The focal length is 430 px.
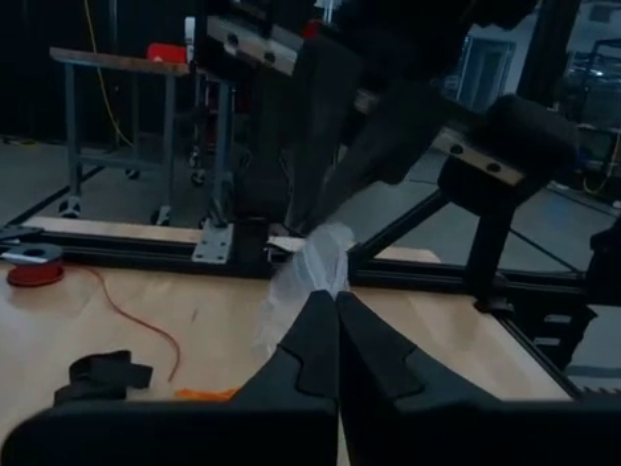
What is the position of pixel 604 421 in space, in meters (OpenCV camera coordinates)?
(0.025, 0.016, 0.036)

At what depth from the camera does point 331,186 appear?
6.75 inches

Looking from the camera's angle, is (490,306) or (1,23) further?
(1,23)

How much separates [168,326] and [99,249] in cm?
20.8

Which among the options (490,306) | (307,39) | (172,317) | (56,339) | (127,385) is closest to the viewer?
(307,39)

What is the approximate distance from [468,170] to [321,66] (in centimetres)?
10.0

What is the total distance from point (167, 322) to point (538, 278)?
60.1cm

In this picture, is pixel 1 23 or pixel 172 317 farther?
pixel 1 23

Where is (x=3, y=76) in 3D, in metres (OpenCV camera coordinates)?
(-2.911, -1.487, 3.931)

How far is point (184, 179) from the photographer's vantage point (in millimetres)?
3492

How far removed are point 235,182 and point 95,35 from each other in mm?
4270

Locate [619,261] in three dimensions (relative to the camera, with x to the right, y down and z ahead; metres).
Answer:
(0.497, 0.046, 0.703)

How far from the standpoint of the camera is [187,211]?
2.88 m

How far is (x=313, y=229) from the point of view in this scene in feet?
0.55

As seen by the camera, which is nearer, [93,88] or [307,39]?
[307,39]

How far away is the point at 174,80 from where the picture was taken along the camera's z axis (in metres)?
2.54

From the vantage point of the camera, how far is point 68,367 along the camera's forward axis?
402 millimetres

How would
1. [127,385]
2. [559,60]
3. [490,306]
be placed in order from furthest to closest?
[490,306], [559,60], [127,385]

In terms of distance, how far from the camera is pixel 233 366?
438 mm

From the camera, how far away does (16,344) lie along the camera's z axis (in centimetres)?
42.2

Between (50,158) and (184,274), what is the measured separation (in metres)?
4.00

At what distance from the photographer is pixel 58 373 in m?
0.39

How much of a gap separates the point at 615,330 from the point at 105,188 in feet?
10.87
